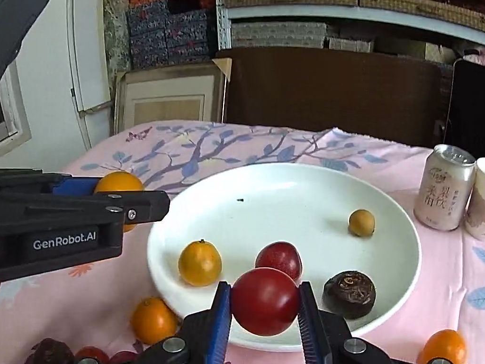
Checking: how far is the plate from my camera right now?
34.6 cm.
Checking: how far is the small tan fruit at pixel [362, 224] from my camera right now?
28.8 cm.
Checking: how far is the red tomato at pixel [264, 299] from my camera right now?
11.2 cm.
Checking: how far is the yellow fruit at pixel [198, 260] from my camera right now?
23.2 cm.
Width across the yellow fruit at pixel [198, 260], please.
3.7 cm
